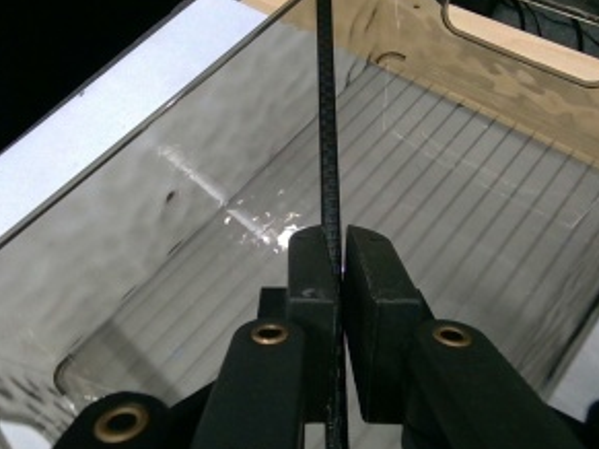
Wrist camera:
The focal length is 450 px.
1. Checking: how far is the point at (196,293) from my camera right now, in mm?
The depth is 210 mm.
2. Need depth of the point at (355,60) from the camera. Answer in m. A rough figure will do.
0.26 m from the camera.
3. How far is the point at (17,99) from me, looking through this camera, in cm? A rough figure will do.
Roughly 32 cm.
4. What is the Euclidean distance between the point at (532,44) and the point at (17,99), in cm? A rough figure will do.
Best guess: 33 cm.
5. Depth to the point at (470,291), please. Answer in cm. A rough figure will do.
Close to 20 cm.
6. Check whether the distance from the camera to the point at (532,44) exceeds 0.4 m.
Nope.
